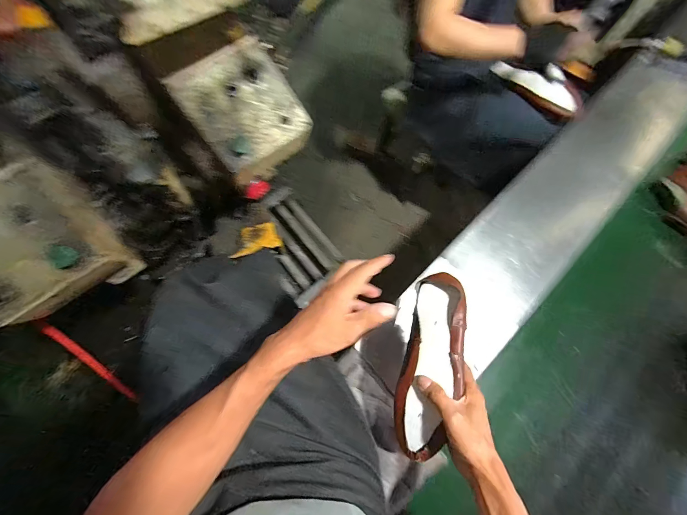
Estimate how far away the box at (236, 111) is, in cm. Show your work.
Endpoints: (191, 64), (272, 175)
Real span ≈ 34.1 cm
Span in pixels = √((272 - 191)² + (175 - 64)²) = 137 px
Focal length ≈ 300 px
Distance from the camera = focal length · real span / span in pixels = 300 · 34.1 / 137 = 74.7 cm
